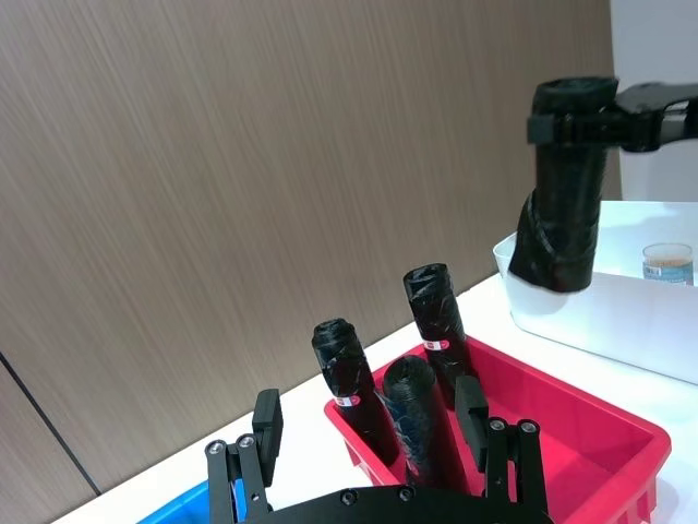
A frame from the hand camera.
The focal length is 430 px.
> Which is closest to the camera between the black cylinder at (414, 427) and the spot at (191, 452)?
the black cylinder at (414, 427)
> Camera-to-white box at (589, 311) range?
approximately 18.3 in
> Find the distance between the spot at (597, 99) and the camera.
approximately 10.4 in
